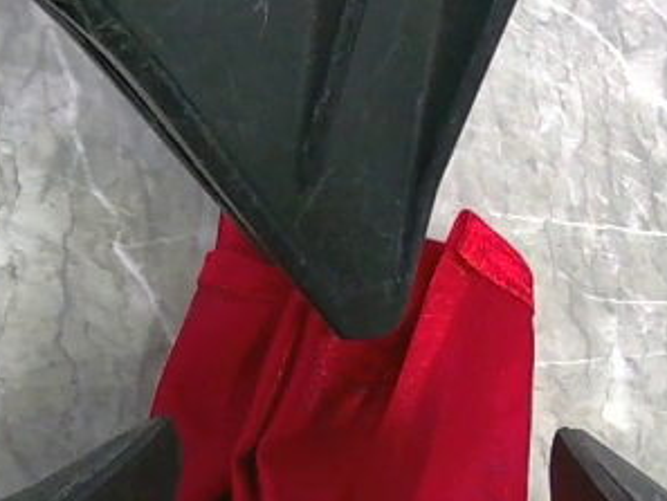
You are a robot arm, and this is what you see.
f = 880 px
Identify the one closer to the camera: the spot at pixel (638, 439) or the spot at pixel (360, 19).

Of the spot at pixel (638, 439) and the spot at pixel (360, 19), the camera is closer to the spot at pixel (360, 19).

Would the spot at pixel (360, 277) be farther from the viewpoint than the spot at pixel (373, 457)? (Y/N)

N

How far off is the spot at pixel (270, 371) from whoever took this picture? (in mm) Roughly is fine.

Relative to the camera, the spot at pixel (270, 371) sits at a depth of 194 millimetres.

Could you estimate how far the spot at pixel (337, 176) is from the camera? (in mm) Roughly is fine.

In camera coordinates, the spot at pixel (337, 176) has a depth of 138 millimetres.

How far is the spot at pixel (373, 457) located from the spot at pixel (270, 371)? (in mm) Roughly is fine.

The Euclidean distance from the spot at pixel (373, 457) to the spot at pixel (270, 371) measures 30 millimetres.

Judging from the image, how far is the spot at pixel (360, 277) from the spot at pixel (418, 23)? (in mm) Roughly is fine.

Straight-line distance, the spot at pixel (360, 277) to the spot at pixel (418, 23): 41 millimetres.

